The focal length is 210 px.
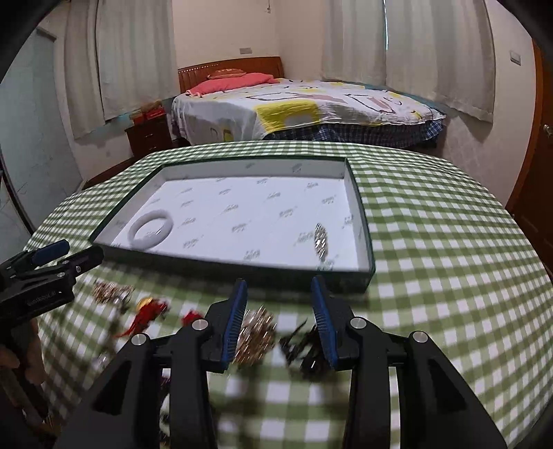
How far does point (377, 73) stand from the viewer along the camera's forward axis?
126.6 centimetres

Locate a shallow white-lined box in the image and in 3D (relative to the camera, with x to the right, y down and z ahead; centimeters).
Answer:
(363, 220), at (8.1, -1.0, 19.5)

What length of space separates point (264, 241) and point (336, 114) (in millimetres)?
637

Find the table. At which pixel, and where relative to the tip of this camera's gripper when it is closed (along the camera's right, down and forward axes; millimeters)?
(449,276), offset (180, 12, 39)

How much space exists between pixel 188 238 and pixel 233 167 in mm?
154

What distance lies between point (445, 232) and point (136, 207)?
18.25 inches

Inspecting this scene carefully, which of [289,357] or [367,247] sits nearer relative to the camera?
[289,357]

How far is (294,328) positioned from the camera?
0.504ft

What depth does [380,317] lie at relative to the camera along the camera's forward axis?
15.2cm

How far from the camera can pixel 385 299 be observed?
0.540ft

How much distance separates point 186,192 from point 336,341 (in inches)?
12.77

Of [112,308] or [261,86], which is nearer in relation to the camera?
[112,308]

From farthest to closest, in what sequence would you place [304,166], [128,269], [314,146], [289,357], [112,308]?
1. [314,146]
2. [304,166]
3. [128,269]
4. [112,308]
5. [289,357]

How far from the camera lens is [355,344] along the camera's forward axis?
68 millimetres

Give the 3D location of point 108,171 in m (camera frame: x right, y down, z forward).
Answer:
(-2.072, -0.721, 1.862)

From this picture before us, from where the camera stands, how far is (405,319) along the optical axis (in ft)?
0.479

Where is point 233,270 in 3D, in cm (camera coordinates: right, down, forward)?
(-3.7, 3.2, 16.9)

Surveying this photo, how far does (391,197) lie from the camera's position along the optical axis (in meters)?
0.276

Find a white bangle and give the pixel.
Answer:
(151, 233)

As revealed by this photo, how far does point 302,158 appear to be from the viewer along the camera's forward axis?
1.021ft
